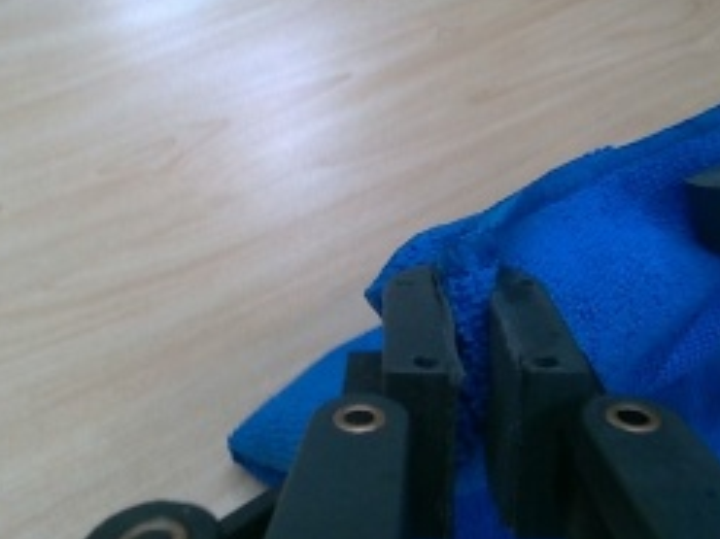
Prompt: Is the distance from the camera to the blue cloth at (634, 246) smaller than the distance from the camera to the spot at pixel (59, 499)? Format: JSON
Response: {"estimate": true}

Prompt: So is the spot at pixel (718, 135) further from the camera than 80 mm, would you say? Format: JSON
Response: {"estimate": true}

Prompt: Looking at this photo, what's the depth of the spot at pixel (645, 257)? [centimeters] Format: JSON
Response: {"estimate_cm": 12.0}

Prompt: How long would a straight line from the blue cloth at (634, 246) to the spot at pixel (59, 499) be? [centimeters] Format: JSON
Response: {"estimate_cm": 16.1}

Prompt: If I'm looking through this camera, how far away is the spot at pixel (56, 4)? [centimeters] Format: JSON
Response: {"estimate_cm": 35.8}

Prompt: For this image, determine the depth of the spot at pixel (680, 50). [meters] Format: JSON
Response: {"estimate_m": 0.363}

